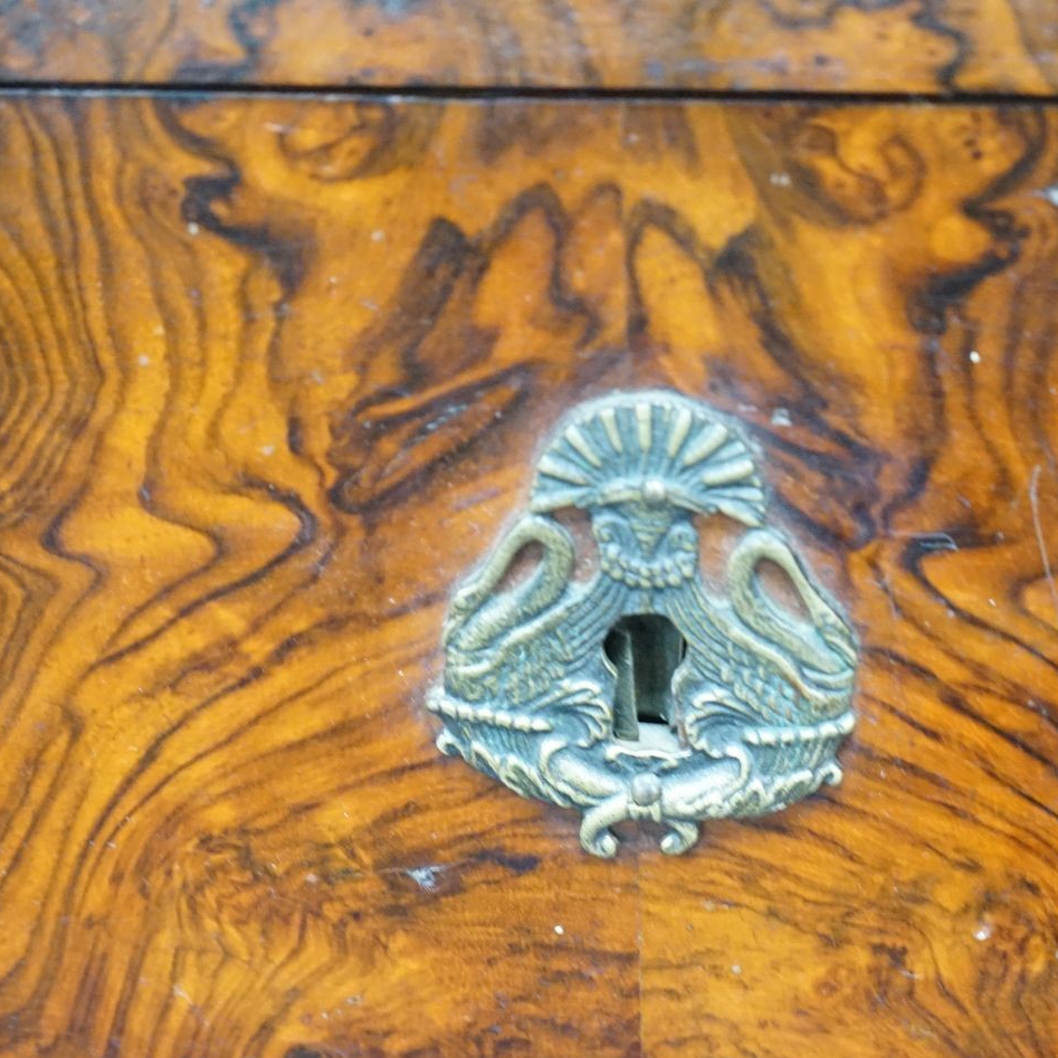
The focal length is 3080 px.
From the lens, the ornate keyhole plate is about 39.9 cm away.
The ornate keyhole plate has a width of 5.0 cm.
